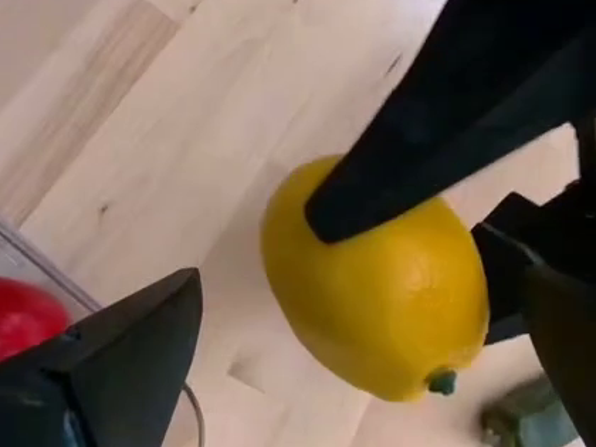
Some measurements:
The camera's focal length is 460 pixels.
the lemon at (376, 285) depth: 9.9 cm.
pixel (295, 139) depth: 32.1 cm.
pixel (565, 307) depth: 8.8 cm.
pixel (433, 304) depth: 9.9 cm.
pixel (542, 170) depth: 39.6 cm.
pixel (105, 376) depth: 7.1 cm.
